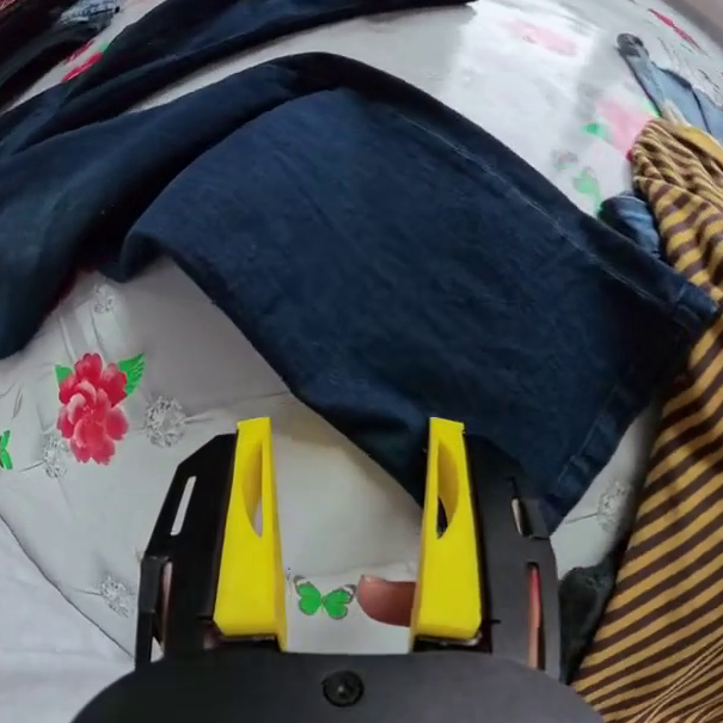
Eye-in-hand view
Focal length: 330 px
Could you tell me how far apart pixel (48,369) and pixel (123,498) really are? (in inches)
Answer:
5.3 inches
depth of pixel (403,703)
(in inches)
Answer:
1.3 inches
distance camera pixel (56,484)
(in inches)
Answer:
7.2 inches
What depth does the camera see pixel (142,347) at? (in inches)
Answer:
7.9 inches
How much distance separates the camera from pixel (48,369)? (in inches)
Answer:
8.0 inches
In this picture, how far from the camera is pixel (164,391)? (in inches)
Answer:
7.6 inches
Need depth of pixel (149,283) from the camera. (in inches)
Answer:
8.2 inches
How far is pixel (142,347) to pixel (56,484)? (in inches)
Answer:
5.6 inches
